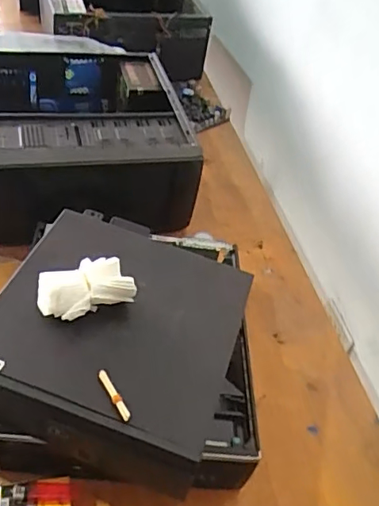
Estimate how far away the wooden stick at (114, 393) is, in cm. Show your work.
Opposite edges: (100, 369), (128, 421)
Real size: about 6.2 cm
Size in the image = sqrt((128 - 100)^2 + (421 - 369)^2) = 59 px
Focal length: about 530 px
Depth = focal length * real size / size in the image = 530 * 6.2 / 59 = 55.7 cm
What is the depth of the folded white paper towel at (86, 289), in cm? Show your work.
Opposite edges: (37, 306), (132, 277)
Real size: about 11.8 cm
Size in the image = sqrt((132 - 37)^2 + (306 - 277)^2) = 99 px
Depth = focal length * real size / size in the image = 530 * 11.8 / 99 = 63.2 cm
